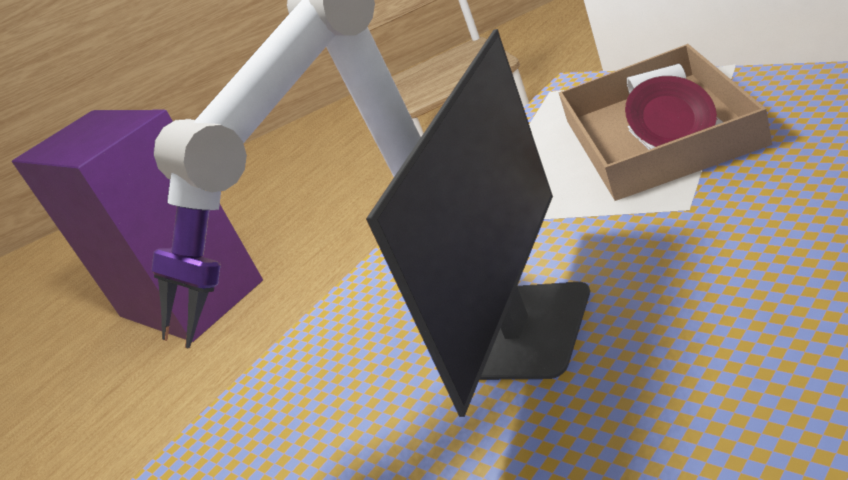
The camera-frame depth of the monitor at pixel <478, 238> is 119 centimetres.
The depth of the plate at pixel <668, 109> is 165 centimetres.
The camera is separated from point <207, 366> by 280 centimetres.
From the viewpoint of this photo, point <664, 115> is 164 centimetres away.
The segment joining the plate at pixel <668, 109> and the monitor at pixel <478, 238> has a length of 66 centimetres.
